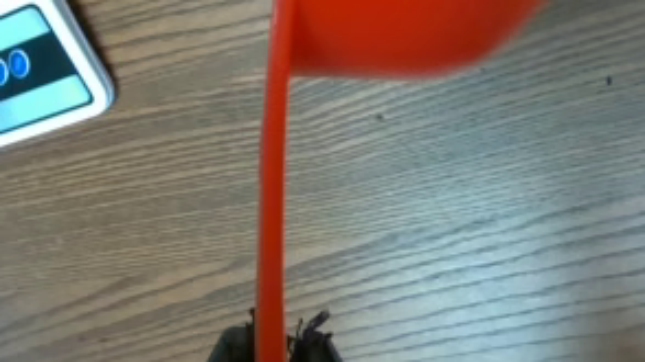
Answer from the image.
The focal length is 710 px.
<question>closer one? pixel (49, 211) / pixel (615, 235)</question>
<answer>Pixel (615, 235)</answer>
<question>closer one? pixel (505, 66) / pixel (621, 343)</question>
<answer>Pixel (505, 66)</answer>
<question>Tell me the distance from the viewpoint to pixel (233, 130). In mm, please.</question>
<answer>347 mm</answer>
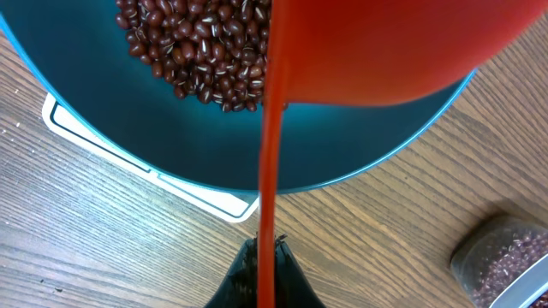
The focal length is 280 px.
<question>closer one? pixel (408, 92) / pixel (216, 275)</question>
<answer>Pixel (408, 92)</answer>
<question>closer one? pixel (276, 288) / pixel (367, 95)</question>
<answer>Pixel (276, 288)</answer>
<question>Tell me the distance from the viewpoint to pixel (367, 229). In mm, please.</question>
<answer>246 mm</answer>
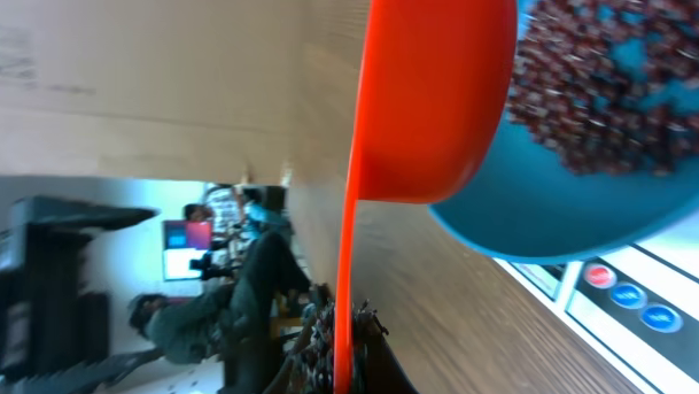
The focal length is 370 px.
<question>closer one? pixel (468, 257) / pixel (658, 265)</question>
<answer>Pixel (658, 265)</answer>
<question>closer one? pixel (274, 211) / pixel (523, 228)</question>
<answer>Pixel (523, 228)</answer>
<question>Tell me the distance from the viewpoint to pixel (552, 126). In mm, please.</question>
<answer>173 mm</answer>
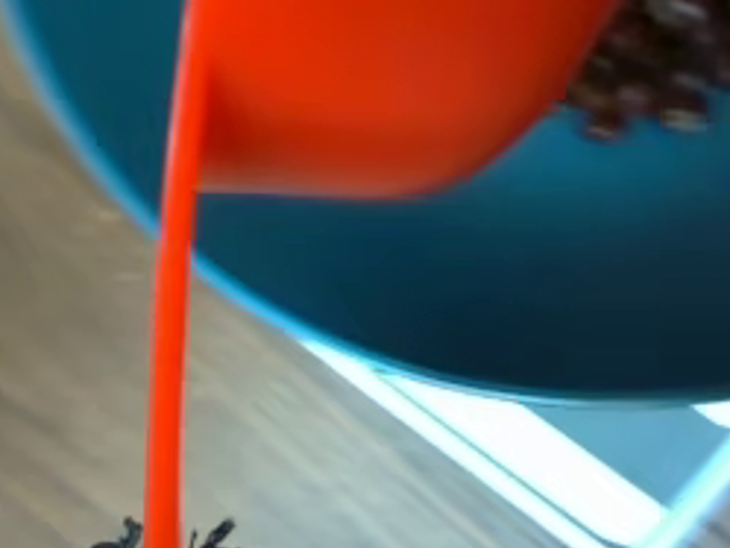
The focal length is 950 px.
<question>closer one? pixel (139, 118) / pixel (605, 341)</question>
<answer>Pixel (605, 341)</answer>
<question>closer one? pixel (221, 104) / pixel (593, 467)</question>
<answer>Pixel (221, 104)</answer>
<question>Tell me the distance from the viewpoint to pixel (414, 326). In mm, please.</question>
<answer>129 mm</answer>
